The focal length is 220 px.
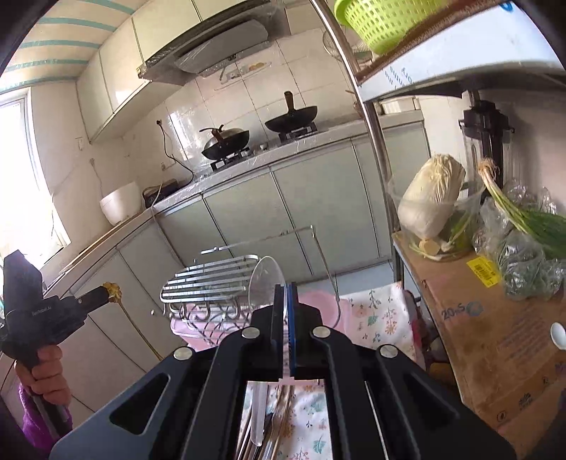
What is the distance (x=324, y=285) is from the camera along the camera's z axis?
4.037 ft

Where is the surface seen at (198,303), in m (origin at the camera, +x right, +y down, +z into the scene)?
(-0.093, 0.077, 0.217)

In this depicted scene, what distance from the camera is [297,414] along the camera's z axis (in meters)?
0.256

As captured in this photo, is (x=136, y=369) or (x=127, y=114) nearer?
(x=136, y=369)

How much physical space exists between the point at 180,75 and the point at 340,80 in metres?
1.140

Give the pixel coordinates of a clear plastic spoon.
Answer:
[265,283]

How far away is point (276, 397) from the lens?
29.4 cm

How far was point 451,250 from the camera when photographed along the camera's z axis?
1.170ft

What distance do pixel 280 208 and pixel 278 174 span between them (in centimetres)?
17.0

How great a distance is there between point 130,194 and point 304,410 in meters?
1.536

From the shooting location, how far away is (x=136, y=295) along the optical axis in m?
0.900

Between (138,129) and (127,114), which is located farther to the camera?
(138,129)

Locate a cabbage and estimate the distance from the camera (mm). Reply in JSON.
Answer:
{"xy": [432, 195], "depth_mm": 359}

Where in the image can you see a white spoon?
[559, 336]

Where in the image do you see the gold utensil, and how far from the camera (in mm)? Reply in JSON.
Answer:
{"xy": [115, 292], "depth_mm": 194}

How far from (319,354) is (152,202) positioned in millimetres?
1584

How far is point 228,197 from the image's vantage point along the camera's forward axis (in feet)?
3.541

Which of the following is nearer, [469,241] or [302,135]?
[469,241]

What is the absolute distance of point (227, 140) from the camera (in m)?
1.100

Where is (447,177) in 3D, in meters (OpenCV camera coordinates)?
(0.343, -0.119, 0.351)

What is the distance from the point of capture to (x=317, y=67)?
116.0 centimetres

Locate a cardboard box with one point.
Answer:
(495, 336)
